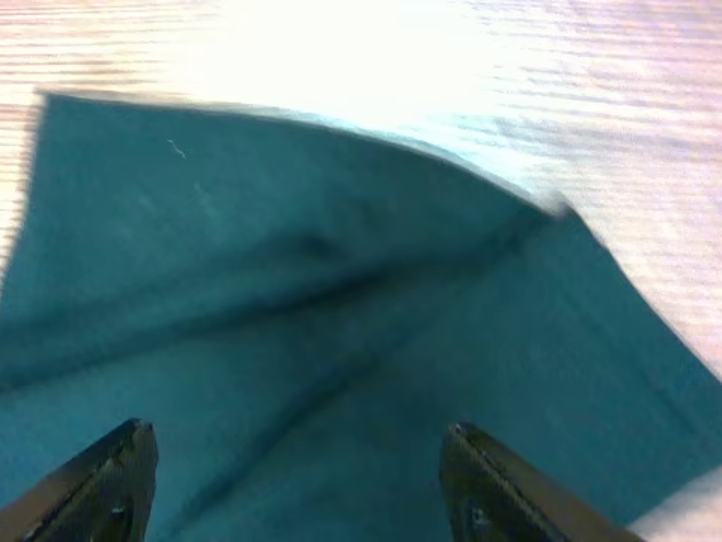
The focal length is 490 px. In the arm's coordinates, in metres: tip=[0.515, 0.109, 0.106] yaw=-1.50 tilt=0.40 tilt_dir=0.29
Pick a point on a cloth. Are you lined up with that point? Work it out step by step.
Cloth: pixel (316, 301)
Spot straight below the gripper: (320, 345)
Offset right in the image: about -0.002 m
Offset up in the image: about 0.017 m
Image right, in the arm's axes = (cos(yaw), sin(yaw)) = (cos(-1.50), sin(-1.50)) = (0.071, -0.997)
Image up, in the arm's axes = (-sin(yaw), cos(yaw)) = (0.997, 0.071)
Move = offset right * image right + offset up * image up = -0.002 * (0.071, -0.997) + 0.017 * (0.997, 0.071) = (0.017, 0.003) m
Target = tip + move = (0.515, 0.109) + (0.017, 0.003) = (0.532, 0.112) m
Length of the move = sqrt(0.017^2 + 0.003^2) = 0.017 m
Lined up (within 0.02 m)? 0.017 < 0.02, so yes
